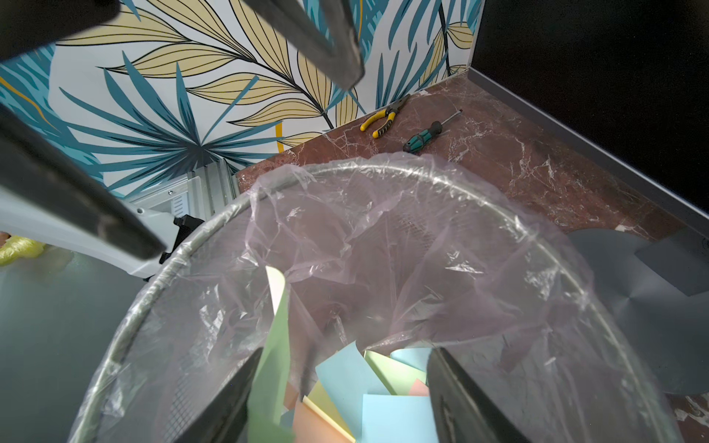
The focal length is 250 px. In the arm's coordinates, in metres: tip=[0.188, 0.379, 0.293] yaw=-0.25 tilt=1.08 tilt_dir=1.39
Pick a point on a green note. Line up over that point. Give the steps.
Green note: at (272, 364)
Where the gripper would land: (370, 387)
Gap right in the image ≈ -0.026 m
Gap up in the image ≈ -0.003 m
Image right, in the arm's axes = (cos(yaw), sin(yaw)) = (cos(-0.25), sin(-0.25)) = (0.969, -0.247)
Image up, in the arm's axes = (-sin(yaw), cos(yaw)) = (0.247, 0.969)
Move = gap right × image right + gap up × image up = -0.026 × (0.969, -0.247) + (-0.003) × (0.247, 0.969) = (-0.026, 0.004) m
Goal = tip + move = (0.188, 0.379) + (-0.026, 0.004) = (0.162, 0.383) m
Length of the move = √((-0.026)² + 0.004²) = 0.026 m
Lined up already (within 0.02 m)? 0.026 ≥ 0.02, so no
